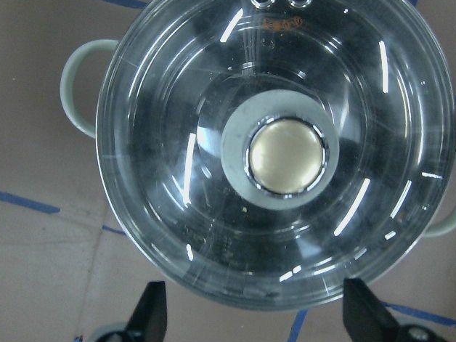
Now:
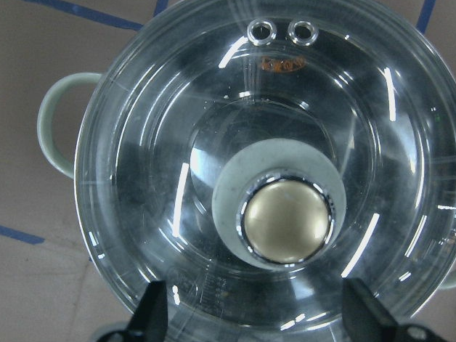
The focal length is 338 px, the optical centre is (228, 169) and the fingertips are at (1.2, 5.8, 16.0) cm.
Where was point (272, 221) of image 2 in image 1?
[273, 155]
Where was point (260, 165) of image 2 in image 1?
[262, 113]
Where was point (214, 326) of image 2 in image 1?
[224, 275]
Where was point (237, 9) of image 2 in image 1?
out of view
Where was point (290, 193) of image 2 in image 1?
[289, 130]
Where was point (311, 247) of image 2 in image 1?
[308, 178]
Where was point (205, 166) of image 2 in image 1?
[211, 138]
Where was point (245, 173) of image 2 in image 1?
[249, 121]
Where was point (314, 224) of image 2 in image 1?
[310, 157]
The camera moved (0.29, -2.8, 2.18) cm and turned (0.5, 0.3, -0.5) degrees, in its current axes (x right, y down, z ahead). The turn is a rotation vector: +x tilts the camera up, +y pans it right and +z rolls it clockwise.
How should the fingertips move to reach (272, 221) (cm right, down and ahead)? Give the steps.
Same point in image 1: (273, 155)
Lens distortion: small
Without the rotation = (273, 155) rotated by (-0.5, -0.3, 0.5) degrees = (271, 158)
Shift in y = 158 - 221 = -63 px
Pixels from centre = 158 - 169 = -11 px
Depth = (focal length · move down - pixels from centre · move ahead) / shift = (338 · (-2.8) - (-11) · 2.18) / (-63) = (-946.4 - (-23.98)) / (-63) = -922.42 / (-63) = 14.6 cm
Right of the camera = (x - centre x) · depth / focal length = (272 - 228) · 14.6 / 338 = 1.9 cm
Down from the camera = (y - centre y) · depth / focal length = (221 - 169) · 14.6 / 338 = 2.2 cm
Offset = (right, down, depth) - fingertips = (1.9, 2.2, 14.6) - (1.2, 5.8, 16.0) = (0.7, -3.6, -1.4) cm
Between the fingers? no
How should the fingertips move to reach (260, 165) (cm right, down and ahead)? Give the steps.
Same point in image 1: (262, 113)
Lens distortion: small
Without the rotation = (262, 113) rotated by (-0.5, -0.3, 0.5) degrees = (261, 116)
Shift in y = 116 - 165 = -49 px
Pixels from centre = 116 - 169 = -53 px
Depth = (focal length · move down - pixels from centre · move ahead) / shift = (338 · (-2.8) - (-53) · 2.18) / (-49) = (-946.4 - (-115.54)) / (-49) = -830.86 / (-49) = 17.0 cm
Right of the camera = (x - centre x) · depth / focal length = (260 - 228) · 17.0 / 338 = 1.6 cm
Down from the camera = (y - centre y) · depth / focal length = (165 - 169) · 17.0 / 338 = -0.2 cm
Offset = (right, down, depth) - fingertips = (1.6, -0.2, 17.0) - (1.2, 5.8, 16.0) = (0.4, -6.0, 1.0) cm
Between the fingers? no
